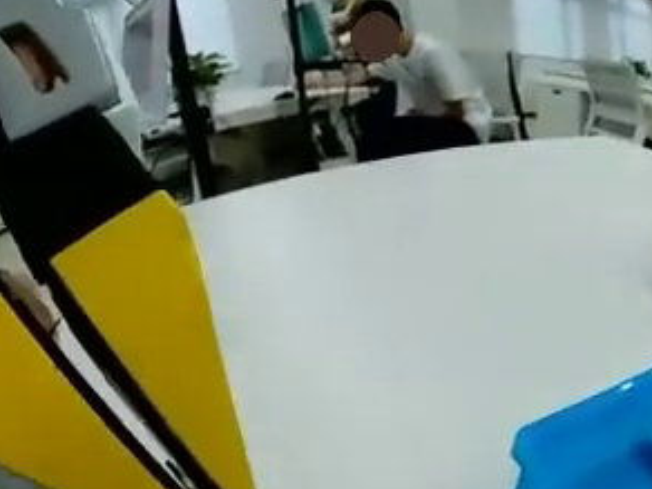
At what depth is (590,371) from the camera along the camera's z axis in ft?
0.868

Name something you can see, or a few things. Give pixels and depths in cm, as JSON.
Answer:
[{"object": "table", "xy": [465, 293], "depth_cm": 36.8}]

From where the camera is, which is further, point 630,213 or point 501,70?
point 501,70

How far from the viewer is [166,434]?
0.058 metres

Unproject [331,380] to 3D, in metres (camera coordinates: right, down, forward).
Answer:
(0.004, 0.084, 0.284)

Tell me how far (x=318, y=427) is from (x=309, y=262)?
0.707 ft

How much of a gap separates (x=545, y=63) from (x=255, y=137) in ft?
11.380

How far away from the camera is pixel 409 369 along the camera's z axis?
0.287 metres

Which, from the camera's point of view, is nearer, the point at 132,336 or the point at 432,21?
the point at 132,336

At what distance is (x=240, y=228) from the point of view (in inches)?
21.84

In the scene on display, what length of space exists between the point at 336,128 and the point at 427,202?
1823mm

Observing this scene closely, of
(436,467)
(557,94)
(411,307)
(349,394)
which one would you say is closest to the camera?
(436,467)

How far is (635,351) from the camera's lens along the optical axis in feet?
0.909

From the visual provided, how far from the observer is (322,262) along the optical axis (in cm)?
44.2

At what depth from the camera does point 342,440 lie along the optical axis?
236 mm

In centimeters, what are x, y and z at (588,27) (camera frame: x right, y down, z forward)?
(295.1, -262.3, 437.0)

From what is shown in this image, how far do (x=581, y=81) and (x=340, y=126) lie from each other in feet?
5.457

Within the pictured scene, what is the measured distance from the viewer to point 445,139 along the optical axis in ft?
6.420
